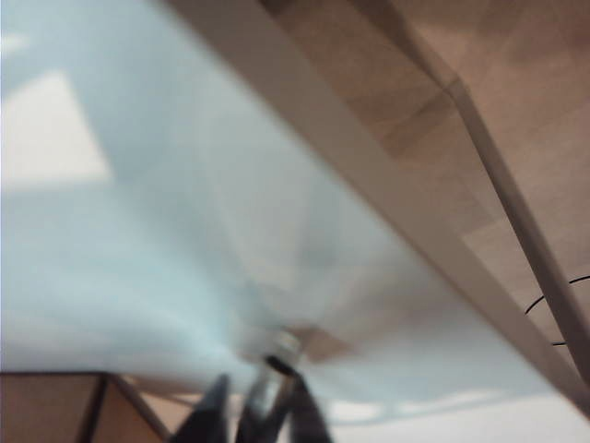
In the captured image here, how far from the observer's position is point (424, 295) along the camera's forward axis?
3.48 inches

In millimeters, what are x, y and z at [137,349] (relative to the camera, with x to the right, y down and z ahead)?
(-42, 32, 108)

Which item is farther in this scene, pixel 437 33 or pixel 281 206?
pixel 437 33

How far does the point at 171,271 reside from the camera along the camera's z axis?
83mm

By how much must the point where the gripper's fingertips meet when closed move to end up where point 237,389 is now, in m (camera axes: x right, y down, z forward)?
(-0.011, 0.012, 0.032)

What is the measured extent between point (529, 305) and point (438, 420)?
5.429 feet

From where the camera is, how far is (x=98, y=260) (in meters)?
0.080

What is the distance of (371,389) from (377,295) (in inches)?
2.07

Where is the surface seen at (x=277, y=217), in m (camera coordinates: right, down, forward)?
(-0.004, -0.001, 0.071)

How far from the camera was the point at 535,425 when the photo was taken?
0.152m

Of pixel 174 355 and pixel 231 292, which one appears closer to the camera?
pixel 231 292

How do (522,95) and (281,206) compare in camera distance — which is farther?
(522,95)

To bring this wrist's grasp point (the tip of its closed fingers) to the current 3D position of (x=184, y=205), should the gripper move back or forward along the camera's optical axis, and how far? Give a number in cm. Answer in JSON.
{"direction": "back", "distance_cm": 2.6}

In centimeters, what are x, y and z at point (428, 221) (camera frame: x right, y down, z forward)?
(2.7, 0.0, 9.0)

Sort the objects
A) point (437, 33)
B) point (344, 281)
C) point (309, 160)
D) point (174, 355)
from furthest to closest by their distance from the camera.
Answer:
point (437, 33) → point (174, 355) → point (344, 281) → point (309, 160)

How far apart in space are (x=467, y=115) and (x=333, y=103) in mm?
924

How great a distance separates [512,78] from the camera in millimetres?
902

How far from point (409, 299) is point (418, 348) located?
0.024 metres

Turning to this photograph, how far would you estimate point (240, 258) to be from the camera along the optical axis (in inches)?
3.13

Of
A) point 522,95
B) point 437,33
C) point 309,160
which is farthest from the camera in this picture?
point 522,95

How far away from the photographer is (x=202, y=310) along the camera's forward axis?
9.4cm

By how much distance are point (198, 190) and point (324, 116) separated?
23mm

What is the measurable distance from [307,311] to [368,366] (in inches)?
1.33

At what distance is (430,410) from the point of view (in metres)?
0.140

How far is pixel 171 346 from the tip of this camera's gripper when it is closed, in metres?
0.028

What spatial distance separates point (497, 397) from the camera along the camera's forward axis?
131 millimetres

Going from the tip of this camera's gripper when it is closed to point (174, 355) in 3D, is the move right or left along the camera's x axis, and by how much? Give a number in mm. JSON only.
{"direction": "left", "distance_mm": 25}
